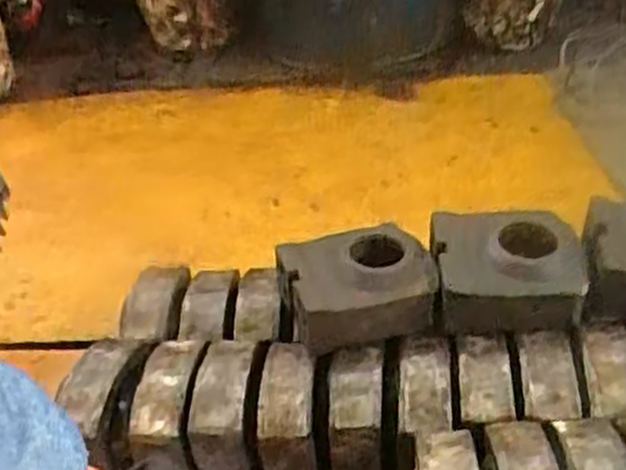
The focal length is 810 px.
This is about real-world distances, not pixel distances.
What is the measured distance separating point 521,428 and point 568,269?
0.737 feet

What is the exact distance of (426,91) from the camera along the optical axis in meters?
2.107

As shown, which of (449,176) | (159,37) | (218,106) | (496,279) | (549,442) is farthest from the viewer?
(159,37)

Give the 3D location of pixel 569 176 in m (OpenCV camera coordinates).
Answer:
(0.542, -0.124, 1.682)

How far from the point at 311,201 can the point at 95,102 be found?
2.631 ft

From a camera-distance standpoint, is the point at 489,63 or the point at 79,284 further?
the point at 489,63

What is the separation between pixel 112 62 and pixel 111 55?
1.03 inches

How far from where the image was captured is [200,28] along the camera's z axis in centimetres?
217.1

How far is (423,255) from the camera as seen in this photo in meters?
1.016

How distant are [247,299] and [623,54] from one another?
4.714 feet

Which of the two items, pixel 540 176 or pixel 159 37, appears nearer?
pixel 540 176

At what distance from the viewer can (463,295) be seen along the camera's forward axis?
0.956 meters

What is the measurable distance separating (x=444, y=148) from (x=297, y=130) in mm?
323

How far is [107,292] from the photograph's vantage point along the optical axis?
5.218ft

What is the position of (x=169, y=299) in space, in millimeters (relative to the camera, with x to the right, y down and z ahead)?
(-202, 91, 1153)

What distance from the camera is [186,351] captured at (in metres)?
1.034

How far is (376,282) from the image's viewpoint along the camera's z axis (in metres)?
0.996

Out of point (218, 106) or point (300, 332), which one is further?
point (218, 106)

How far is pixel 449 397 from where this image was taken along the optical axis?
918mm

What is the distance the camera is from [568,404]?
3.040ft

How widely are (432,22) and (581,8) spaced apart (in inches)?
30.54

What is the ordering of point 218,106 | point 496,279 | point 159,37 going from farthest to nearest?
point 159,37
point 218,106
point 496,279

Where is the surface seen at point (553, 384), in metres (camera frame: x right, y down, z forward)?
(0.278, 0.172, 0.919)
